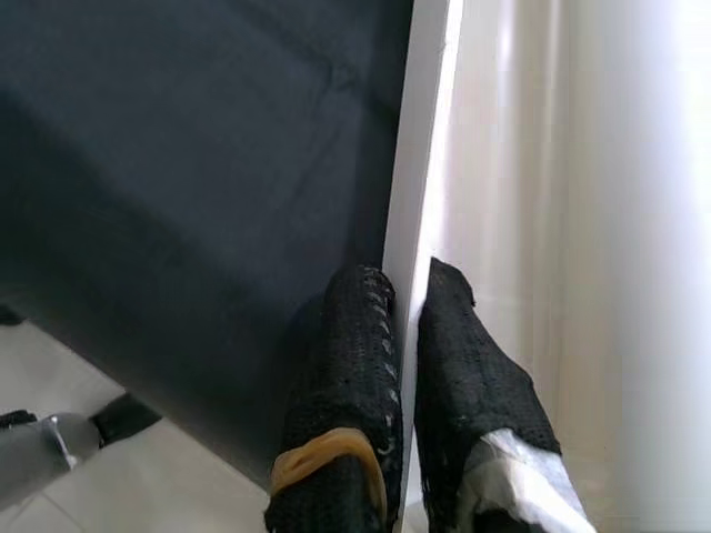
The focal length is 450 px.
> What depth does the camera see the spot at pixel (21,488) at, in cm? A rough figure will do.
roughly 42 cm
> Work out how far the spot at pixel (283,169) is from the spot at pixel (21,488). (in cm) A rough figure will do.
roughly 47 cm
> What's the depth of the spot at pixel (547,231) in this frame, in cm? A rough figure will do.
roughly 15 cm
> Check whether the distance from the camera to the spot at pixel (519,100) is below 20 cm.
yes
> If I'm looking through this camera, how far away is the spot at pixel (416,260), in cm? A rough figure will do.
roughly 8 cm
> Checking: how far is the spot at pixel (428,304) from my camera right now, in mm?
roughly 76 mm
